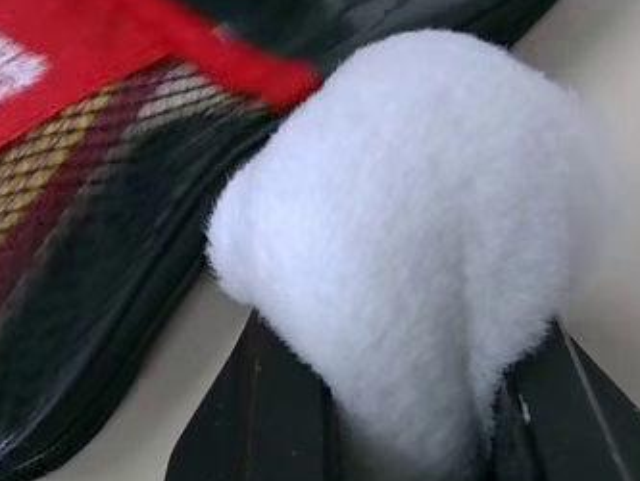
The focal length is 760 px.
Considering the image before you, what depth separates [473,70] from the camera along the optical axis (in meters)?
0.073

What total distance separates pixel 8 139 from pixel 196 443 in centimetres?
14.7

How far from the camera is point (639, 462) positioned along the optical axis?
2.38 inches

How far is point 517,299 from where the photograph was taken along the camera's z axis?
6.7cm

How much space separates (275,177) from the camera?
71mm

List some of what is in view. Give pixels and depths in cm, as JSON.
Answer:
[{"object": "white pompom", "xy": [418, 227], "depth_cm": 6.4}]

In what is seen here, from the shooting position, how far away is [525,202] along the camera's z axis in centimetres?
6.8

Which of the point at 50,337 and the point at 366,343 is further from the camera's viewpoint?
the point at 50,337

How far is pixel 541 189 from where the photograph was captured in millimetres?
69

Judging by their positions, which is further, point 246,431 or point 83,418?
point 83,418

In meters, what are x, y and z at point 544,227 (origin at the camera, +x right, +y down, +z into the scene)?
(0.020, -0.001, 0.068)

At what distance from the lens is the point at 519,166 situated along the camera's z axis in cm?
6.8

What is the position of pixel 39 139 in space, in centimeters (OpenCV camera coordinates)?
(-6.9, -2.5, 18.5)

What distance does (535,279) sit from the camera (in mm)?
67

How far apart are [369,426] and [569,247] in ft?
0.082
